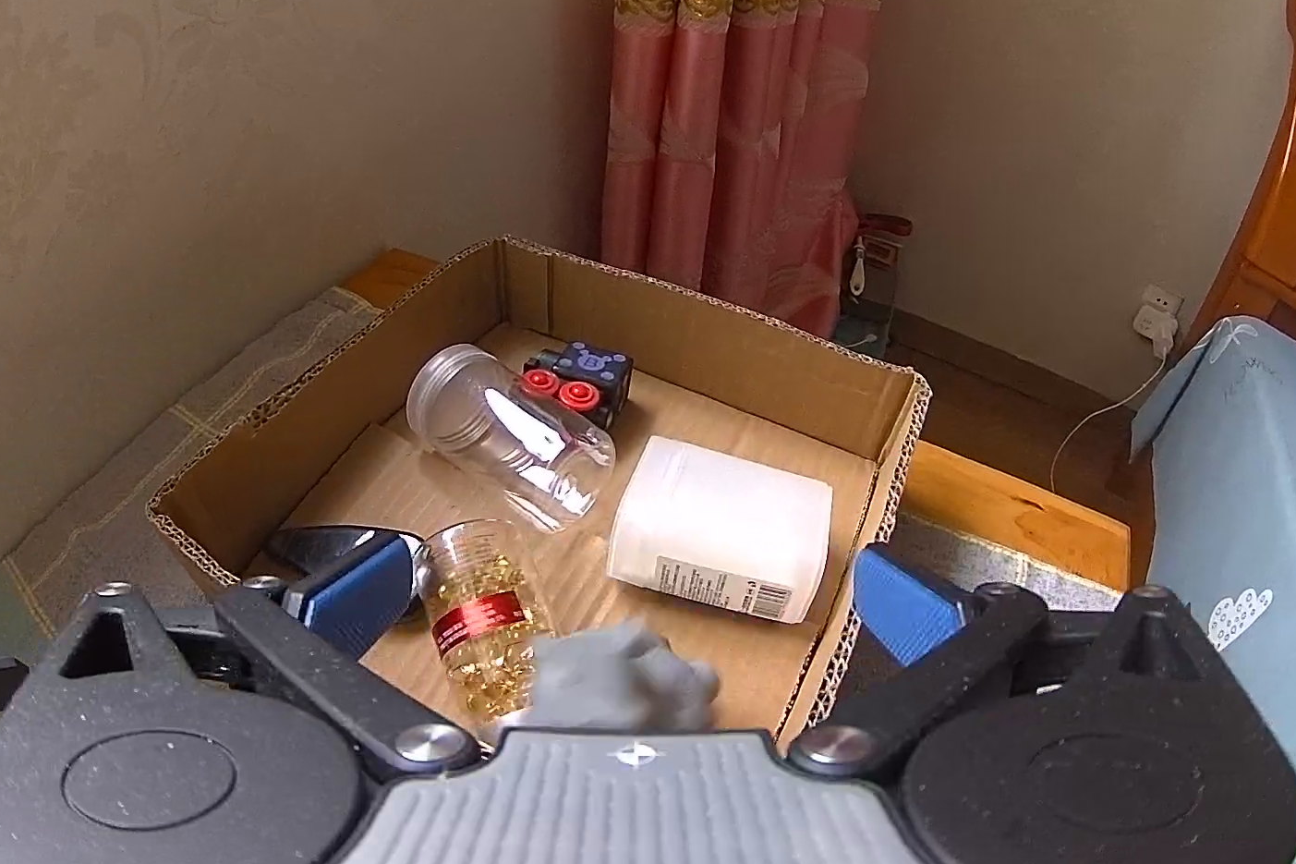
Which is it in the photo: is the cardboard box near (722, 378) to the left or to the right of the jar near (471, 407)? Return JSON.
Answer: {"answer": "right"}
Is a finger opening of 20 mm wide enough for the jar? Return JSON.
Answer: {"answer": false}
